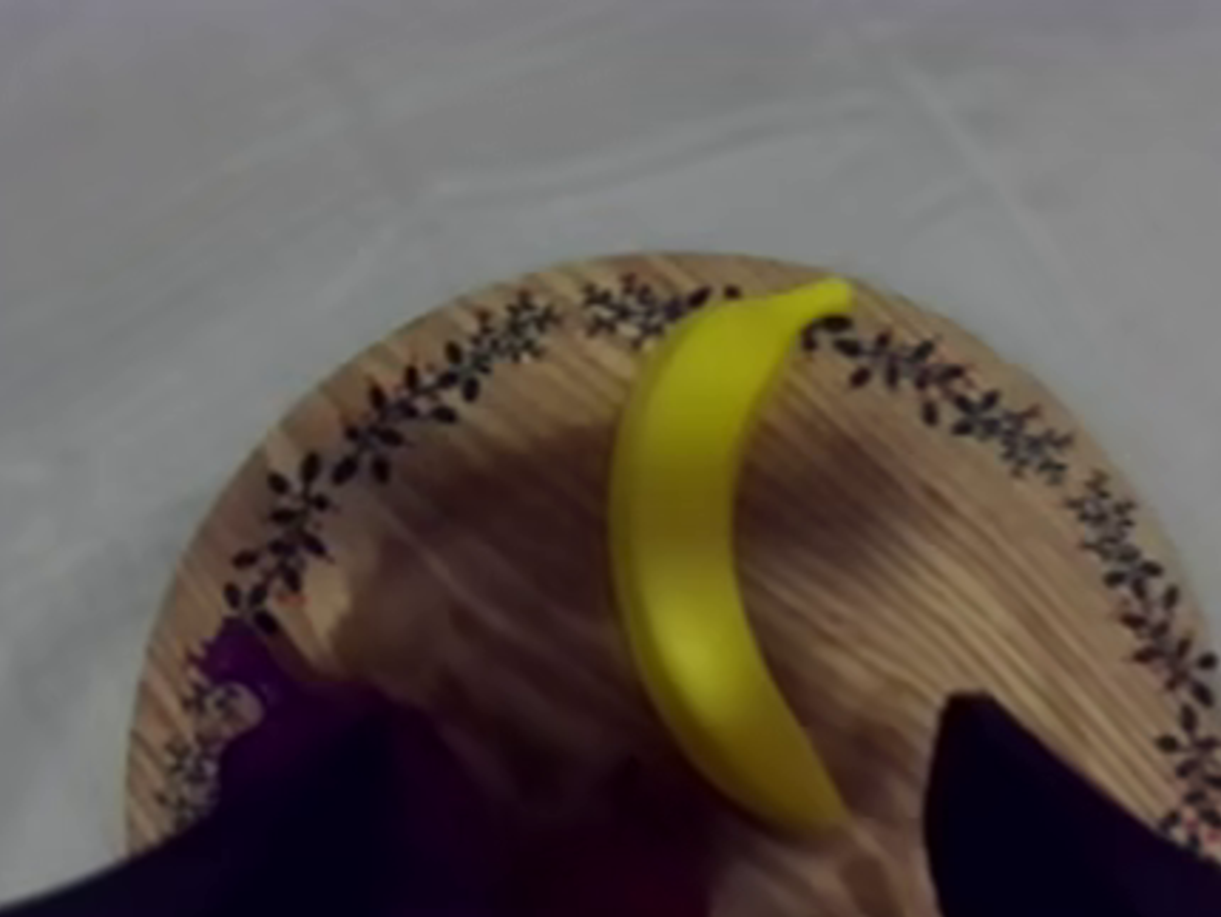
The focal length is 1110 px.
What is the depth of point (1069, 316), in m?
0.333
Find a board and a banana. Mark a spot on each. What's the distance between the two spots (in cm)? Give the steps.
Board: pixel (1060, 469), depth ≈ 30.9 cm
Banana: pixel (702, 555), depth ≈ 26.5 cm
Difference in the image plane ≈ 10.6 cm
Depth difference = 30.9 − 26.5 = 4.4 cm
Distance = √(difference in the image plane² + depth difference²) = √(10.6² + 4.4²) = 11.5 cm
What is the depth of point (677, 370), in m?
0.275
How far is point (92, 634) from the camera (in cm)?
27.0
